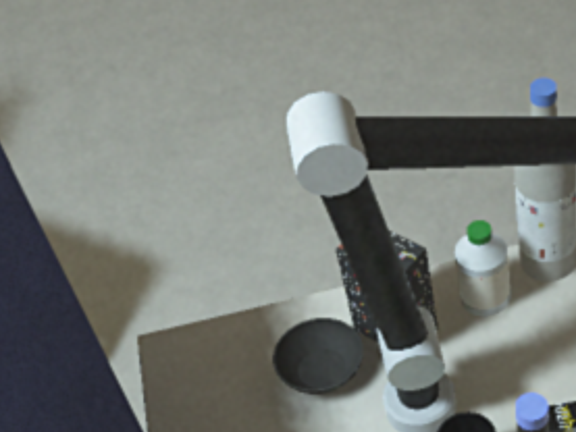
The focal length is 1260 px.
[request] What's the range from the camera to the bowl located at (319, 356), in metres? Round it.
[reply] 1.6 m
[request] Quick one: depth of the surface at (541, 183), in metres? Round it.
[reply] 1.5 m
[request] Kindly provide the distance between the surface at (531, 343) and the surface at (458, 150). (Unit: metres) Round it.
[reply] 0.4 m
